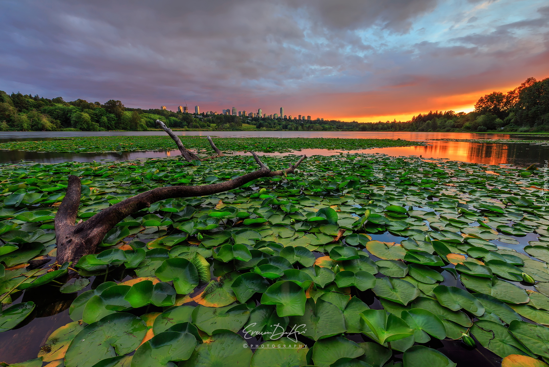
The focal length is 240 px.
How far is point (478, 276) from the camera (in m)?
0.92
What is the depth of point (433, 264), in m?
0.95
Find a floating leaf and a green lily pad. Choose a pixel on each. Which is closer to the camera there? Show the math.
Floating leaf: at (497, 338), depth ≈ 69.3 cm
Green lily pad: at (495, 288), depth ≈ 87.0 cm
Comparison: 69.3 < 87.0
Closer: floating leaf
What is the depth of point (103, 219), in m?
1.07
